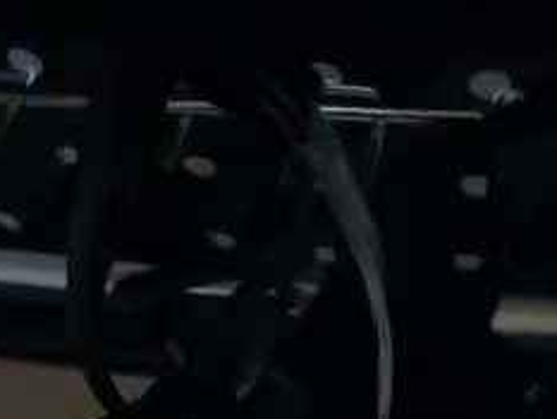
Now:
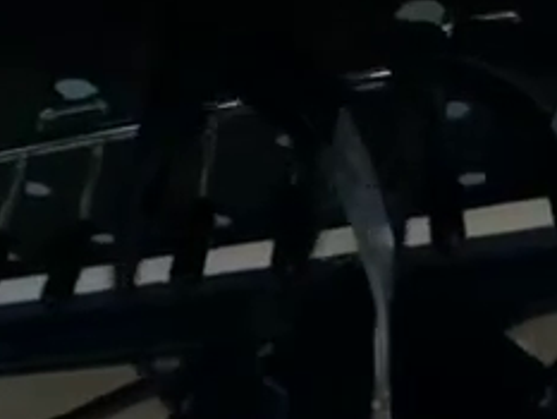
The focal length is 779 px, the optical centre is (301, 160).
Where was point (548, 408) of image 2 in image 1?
on the gripper
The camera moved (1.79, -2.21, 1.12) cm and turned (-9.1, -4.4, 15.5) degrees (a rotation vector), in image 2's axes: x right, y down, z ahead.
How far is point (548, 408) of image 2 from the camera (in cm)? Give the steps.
In image 1: it moves with the camera, so can't triangulate
Estimated depth ≈ 6.6 cm
